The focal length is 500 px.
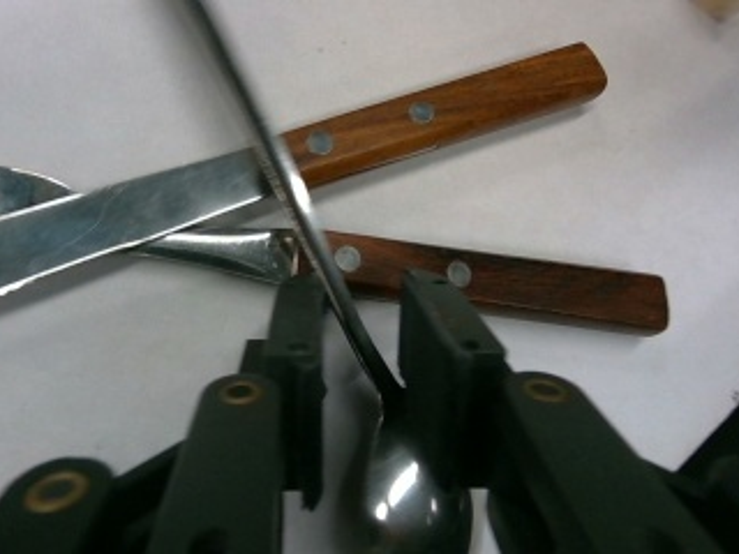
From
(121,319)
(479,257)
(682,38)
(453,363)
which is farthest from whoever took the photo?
(682,38)

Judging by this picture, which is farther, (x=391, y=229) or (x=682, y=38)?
(x=682, y=38)

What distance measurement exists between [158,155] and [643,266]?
5.24 inches

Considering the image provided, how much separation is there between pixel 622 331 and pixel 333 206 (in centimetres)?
8.1

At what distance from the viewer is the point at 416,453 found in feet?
0.29

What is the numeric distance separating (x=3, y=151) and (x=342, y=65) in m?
0.08

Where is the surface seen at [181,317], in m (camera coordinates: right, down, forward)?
(-0.040, 0.009, 0.103)

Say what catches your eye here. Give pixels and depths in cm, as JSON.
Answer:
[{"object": "steel spoon", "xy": [340, 287], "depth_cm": 9.9}, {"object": "fork", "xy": [476, 282], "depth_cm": 11.8}, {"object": "knife", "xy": [178, 208], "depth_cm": 10.1}]

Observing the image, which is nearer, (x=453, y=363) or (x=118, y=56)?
(x=453, y=363)

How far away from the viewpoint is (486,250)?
133 mm

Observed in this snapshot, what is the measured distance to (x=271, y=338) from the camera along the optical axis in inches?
2.85

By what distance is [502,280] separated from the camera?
0.12m

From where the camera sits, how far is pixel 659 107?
16.5 centimetres

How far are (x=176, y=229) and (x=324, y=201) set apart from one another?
3.6cm

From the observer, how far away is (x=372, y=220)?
12.3 cm

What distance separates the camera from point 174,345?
102 mm

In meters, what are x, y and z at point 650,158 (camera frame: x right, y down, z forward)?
(0.084, -0.036, 0.159)

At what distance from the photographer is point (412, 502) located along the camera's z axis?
0.09 m
